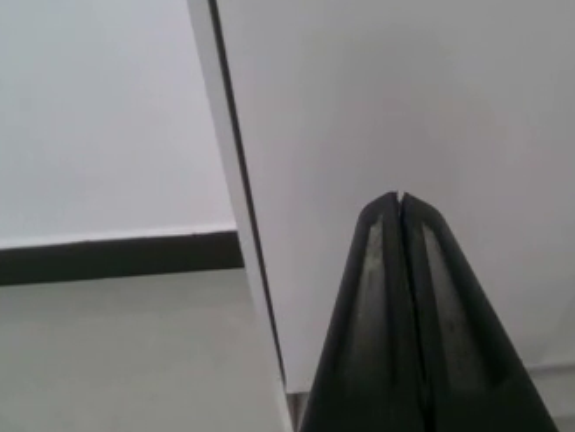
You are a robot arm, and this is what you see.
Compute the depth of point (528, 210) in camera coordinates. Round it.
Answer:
30 centimeters
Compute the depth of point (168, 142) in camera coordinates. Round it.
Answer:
56 centimeters
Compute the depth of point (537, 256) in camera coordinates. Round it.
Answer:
33 centimeters
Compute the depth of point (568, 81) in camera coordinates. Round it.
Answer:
25 centimeters
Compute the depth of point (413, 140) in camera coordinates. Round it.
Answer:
27 centimeters
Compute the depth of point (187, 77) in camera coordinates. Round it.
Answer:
51 centimeters
